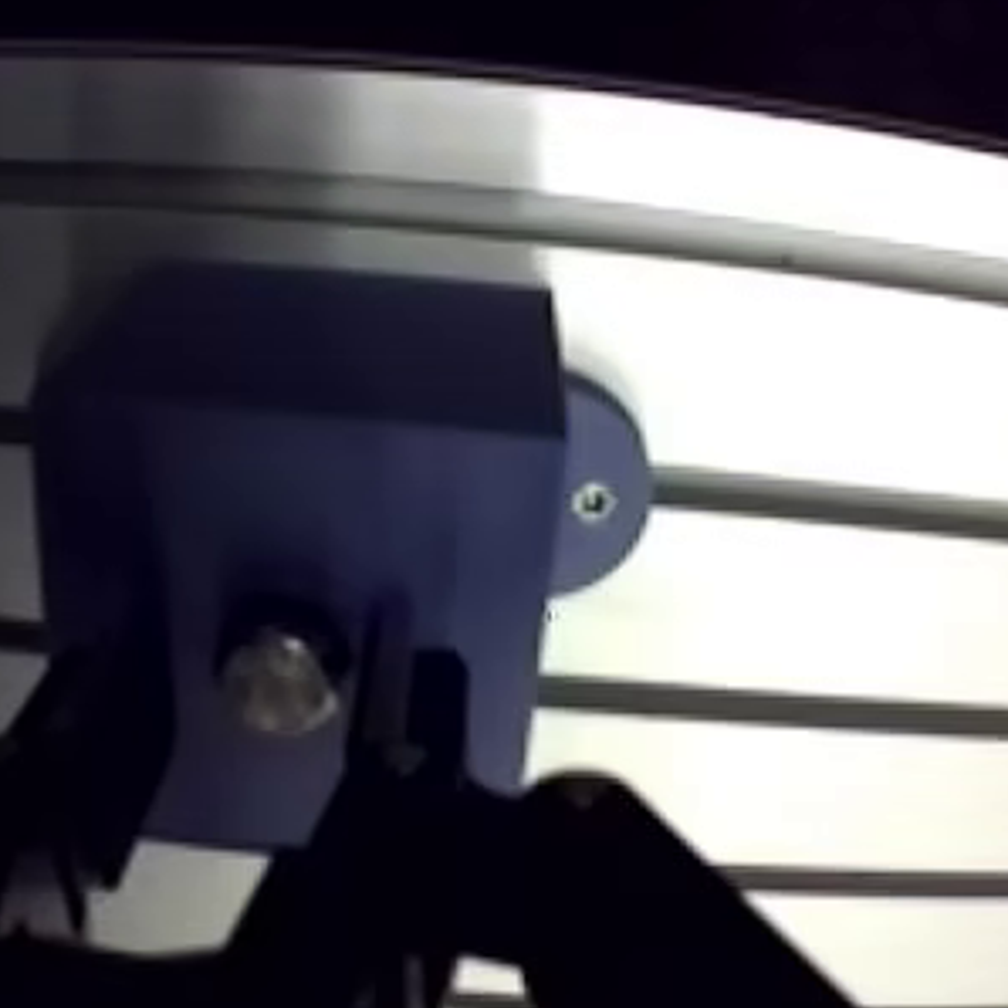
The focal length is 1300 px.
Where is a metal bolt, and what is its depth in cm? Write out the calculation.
Location: (279, 684)
Opposite edges: (240, 646), (319, 724)
Size in the image = sqrt((319 - 240)^2 + (724 - 646)^2) = 111 px
Actual size: about 1.6 cm
Depth = focal length * actual size / size in the image = 1300 * 1.6 / 111 = 18.7 cm
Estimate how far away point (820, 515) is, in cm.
25.7
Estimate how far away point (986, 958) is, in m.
0.313
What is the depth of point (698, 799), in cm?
28.7
